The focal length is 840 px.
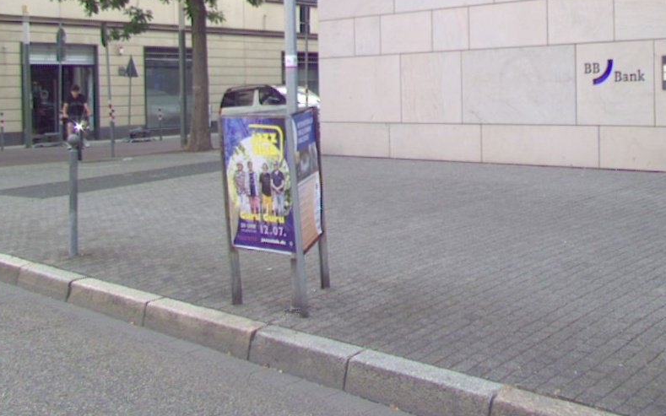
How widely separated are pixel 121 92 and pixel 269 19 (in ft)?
27.7

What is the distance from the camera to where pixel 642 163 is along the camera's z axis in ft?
35.6

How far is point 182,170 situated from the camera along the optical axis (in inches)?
551

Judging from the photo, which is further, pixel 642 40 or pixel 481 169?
pixel 481 169

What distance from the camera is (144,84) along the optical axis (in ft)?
109

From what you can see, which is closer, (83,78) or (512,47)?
(512,47)

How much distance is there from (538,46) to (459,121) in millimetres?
1796

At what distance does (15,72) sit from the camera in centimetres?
2907

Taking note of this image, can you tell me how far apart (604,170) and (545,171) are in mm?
786

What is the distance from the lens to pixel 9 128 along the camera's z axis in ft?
95.6

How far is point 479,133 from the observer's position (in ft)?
41.5

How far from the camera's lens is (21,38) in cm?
2910

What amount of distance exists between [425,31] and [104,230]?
21.6ft

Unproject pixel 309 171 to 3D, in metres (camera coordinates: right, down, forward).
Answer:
(-0.15, -0.24, 5.58)

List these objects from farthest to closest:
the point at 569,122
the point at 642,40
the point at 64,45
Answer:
the point at 64,45 → the point at 569,122 → the point at 642,40

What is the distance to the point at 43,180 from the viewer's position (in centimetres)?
1373

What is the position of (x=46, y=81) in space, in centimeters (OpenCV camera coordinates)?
(-1032, -452, 3106)

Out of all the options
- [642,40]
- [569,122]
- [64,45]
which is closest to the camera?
[642,40]

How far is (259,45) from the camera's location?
37.4 meters

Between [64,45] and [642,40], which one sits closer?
[642,40]

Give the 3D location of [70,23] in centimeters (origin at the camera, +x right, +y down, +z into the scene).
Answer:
(-940, -650, 3053)

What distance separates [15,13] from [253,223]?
23.6 m

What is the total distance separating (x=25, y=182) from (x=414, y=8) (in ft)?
21.6
